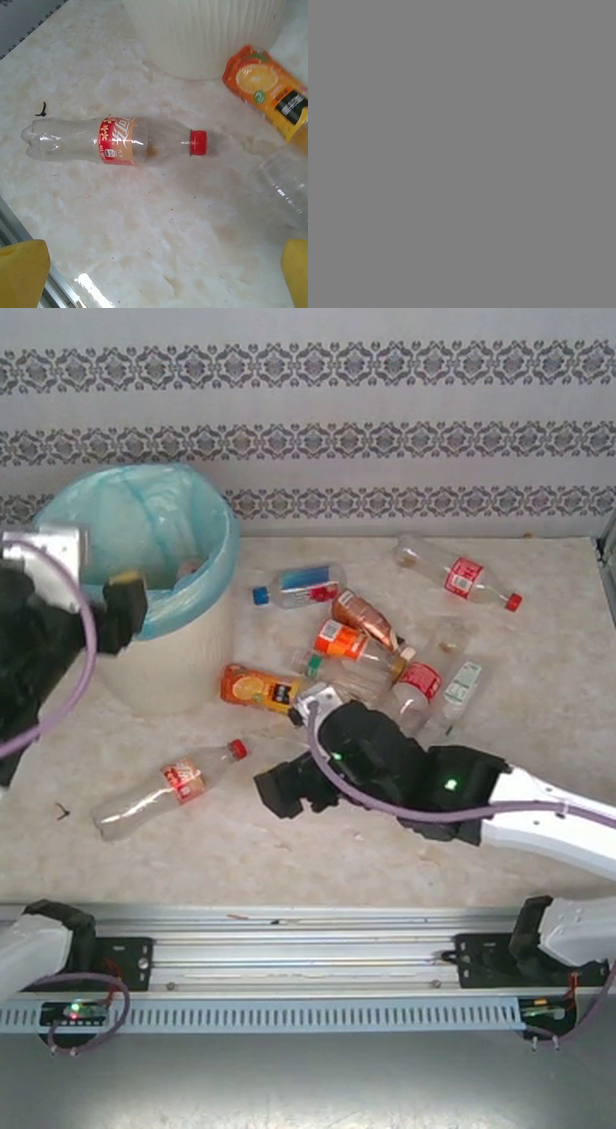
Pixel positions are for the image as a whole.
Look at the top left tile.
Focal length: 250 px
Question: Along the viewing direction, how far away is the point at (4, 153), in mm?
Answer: ~415 millimeters

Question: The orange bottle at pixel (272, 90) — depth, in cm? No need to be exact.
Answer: ~28 centimeters

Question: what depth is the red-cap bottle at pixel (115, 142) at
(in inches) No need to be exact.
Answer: ~12 inches

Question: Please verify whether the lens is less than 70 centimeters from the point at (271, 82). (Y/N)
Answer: Y

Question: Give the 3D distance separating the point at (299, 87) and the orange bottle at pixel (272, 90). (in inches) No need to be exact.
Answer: ~1 inch

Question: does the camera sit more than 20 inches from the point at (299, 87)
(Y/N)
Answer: N

